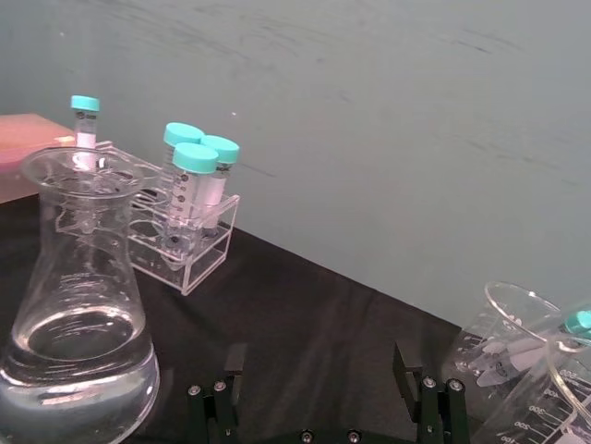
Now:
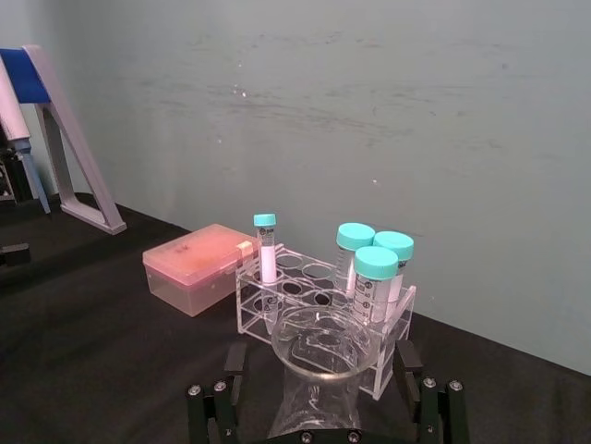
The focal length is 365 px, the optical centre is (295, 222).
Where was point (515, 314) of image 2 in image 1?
[339, 254]
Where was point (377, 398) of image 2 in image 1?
[185, 293]
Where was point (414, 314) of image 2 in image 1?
[242, 230]
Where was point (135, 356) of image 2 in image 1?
out of view
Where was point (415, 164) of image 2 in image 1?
[273, 102]
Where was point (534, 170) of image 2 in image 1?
[370, 126]
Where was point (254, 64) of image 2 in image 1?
out of view
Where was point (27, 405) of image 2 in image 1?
out of view
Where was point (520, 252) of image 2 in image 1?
[349, 198]
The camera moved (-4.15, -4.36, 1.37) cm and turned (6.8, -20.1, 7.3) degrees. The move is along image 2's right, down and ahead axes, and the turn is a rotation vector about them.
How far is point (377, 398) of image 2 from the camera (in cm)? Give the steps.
In image 1: (185, 293)
Lens distortion: small
With the camera's turn undone = (185, 293) rotated by (-6.8, 20.1, -7.3) degrees = (327, 341)
Parallax in y = 341 - 398 = -57 px
Pixels from centre = 341 - 222 = 119 px
Depth = (focal length * move down - pixels from centre * move ahead) / parallax = (365 * (-4.36) - 119 * 1.37) / (-57) = (-1591.4 - 163.03) / (-57) = -1754.43 / (-57) = 30.8 cm
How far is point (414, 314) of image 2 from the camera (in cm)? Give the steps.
In image 1: (242, 230)
Lens distortion: small
With the camera's turn undone = (242, 230) rotated by (-6.8, 20.1, -7.3) degrees = (376, 273)
Parallax in y = 273 - 314 = -41 px
Pixels from centre = 273 - 222 = 51 px
Depth = (focal length * move down - pixels from centre * move ahead) / parallax = (365 * (-4.36) - 51 * 1.37) / (-41) = (-1591.4 - 69.87) / (-41) = -1661.27 / (-41) = 40.5 cm
